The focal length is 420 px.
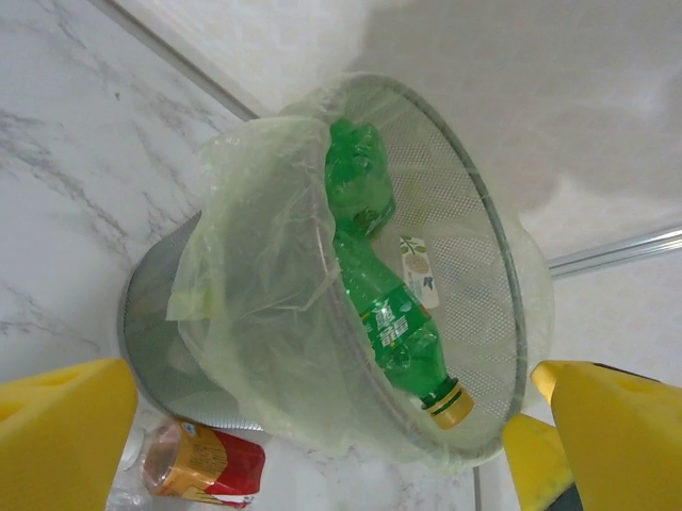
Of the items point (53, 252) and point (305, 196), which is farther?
point (53, 252)

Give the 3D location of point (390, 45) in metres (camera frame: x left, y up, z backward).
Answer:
(-0.062, 0.252, -0.502)

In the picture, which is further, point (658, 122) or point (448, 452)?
point (658, 122)

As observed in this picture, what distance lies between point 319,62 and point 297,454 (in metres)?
0.484

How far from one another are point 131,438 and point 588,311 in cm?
81.5

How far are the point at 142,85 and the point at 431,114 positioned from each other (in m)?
0.338

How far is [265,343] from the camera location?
208mm

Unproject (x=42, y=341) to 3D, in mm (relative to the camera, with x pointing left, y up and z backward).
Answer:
(241, -71, -334)

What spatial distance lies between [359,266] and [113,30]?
419 millimetres

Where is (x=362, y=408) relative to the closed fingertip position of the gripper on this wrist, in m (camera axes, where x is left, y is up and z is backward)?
(-0.010, -0.043, -0.099)

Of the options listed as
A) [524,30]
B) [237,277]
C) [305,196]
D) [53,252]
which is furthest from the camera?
[524,30]

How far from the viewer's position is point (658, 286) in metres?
0.750

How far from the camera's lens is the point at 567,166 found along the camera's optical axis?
64.1cm

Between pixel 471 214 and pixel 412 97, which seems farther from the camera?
pixel 471 214

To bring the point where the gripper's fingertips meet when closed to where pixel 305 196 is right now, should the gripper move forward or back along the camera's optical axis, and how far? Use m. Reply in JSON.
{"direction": "forward", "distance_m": 0.093}

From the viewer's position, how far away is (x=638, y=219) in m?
0.739

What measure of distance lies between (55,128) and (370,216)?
1.021 feet

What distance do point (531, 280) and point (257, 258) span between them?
10.51 inches

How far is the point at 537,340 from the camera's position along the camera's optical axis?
350mm

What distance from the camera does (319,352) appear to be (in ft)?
0.627

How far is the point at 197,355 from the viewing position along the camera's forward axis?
26.3cm

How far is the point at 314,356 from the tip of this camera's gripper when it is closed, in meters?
0.100

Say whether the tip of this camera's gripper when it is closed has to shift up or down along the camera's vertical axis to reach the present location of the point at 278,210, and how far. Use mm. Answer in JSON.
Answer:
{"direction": "up", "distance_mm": 50}

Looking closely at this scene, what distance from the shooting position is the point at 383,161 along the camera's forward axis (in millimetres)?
302

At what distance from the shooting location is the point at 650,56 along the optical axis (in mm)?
478

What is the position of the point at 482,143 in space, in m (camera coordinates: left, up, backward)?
(-0.213, 0.165, -0.621)

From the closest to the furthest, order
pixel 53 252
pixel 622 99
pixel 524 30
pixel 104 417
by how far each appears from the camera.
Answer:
1. pixel 104 417
2. pixel 53 252
3. pixel 524 30
4. pixel 622 99
